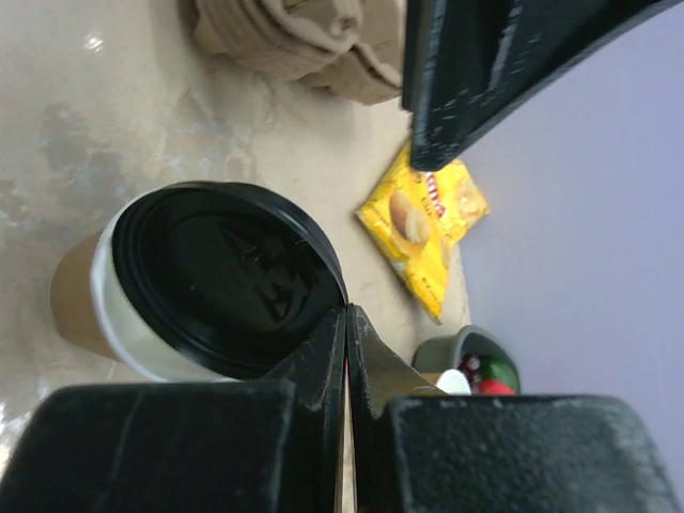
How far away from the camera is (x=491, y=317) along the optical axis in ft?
2.102

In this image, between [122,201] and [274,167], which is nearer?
[122,201]

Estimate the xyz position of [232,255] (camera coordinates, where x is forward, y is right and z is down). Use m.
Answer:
(0.149, -0.042, -0.003)

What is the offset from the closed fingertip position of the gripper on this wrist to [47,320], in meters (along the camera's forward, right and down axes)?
(0.062, -0.153, 0.011)

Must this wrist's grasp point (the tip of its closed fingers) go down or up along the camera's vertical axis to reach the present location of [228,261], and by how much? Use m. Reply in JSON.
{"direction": "up", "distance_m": 0.019}

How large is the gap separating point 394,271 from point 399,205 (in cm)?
7.8

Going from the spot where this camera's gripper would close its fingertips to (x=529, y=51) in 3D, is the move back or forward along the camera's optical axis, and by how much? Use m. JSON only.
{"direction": "back", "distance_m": 0.022}

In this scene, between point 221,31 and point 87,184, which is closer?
point 87,184

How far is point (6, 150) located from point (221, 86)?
0.498ft

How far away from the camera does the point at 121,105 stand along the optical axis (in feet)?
0.826

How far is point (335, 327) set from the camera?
0.386ft

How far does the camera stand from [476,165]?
2.028 ft

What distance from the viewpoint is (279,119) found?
35.9 centimetres

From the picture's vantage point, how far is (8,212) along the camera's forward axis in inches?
7.98

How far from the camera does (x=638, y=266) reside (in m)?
0.524

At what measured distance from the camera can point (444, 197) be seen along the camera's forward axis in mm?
575

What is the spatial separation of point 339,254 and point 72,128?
0.238 m

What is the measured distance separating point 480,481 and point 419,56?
12.9cm

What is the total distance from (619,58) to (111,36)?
1.789ft

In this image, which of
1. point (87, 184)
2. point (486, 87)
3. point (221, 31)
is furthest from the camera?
point (221, 31)

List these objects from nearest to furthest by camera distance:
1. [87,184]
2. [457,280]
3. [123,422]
[123,422] < [87,184] < [457,280]

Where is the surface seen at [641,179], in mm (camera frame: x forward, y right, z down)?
(509, 357, -103)

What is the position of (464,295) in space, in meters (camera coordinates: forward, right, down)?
(0.642, 0.174, 0.050)

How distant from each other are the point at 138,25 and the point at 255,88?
96mm

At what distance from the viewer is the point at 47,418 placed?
0.107 feet

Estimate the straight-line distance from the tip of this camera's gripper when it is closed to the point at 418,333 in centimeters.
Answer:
38.2

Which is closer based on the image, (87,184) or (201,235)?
(201,235)
